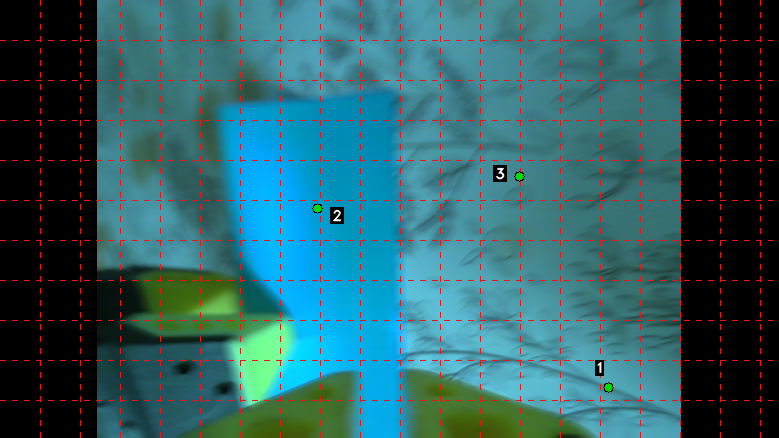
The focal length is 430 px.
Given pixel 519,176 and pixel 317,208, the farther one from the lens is pixel 317,208.
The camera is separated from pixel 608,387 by 10.2 cm.
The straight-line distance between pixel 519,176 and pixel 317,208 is 7.7 cm.
